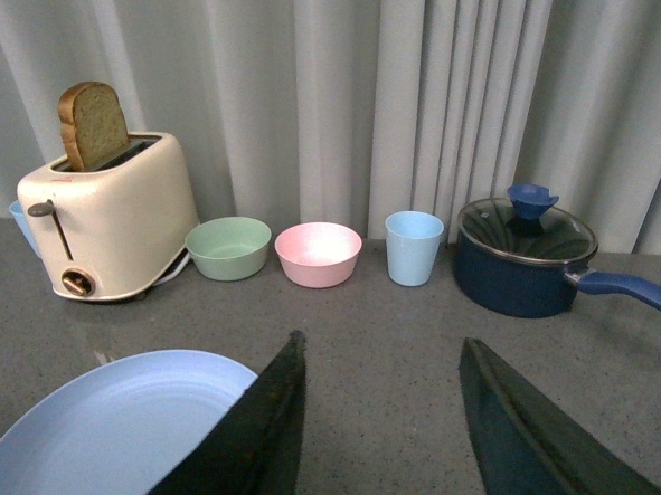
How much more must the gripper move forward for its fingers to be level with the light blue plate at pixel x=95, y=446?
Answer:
16.2 cm
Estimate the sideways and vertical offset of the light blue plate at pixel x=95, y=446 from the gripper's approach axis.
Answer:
left 21.4 cm, down 25.7 cm
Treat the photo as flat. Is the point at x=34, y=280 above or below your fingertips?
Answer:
above
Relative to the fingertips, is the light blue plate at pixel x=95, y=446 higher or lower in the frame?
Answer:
lower
